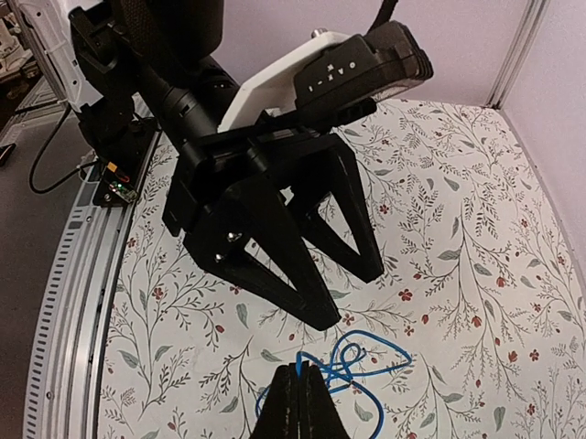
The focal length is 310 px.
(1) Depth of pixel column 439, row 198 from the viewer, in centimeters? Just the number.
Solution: 44.0
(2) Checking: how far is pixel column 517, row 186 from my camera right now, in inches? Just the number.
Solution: 17.9
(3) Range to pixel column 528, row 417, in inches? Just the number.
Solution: 10.2
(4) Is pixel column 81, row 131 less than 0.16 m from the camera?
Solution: No.
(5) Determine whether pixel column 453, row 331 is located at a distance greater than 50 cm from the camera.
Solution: No.
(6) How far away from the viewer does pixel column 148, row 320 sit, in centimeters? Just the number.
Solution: 34.6
